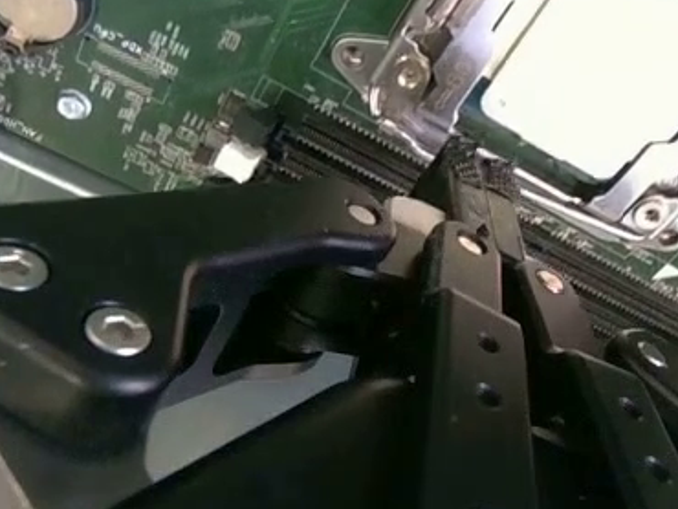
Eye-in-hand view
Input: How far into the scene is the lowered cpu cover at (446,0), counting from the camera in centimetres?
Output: 14.7 centimetres
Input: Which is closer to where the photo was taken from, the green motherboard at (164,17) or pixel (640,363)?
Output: pixel (640,363)
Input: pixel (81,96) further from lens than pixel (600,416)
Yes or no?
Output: yes
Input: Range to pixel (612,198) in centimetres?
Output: 17.0 centimetres
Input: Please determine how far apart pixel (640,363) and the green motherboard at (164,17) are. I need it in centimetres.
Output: 12.4 centimetres
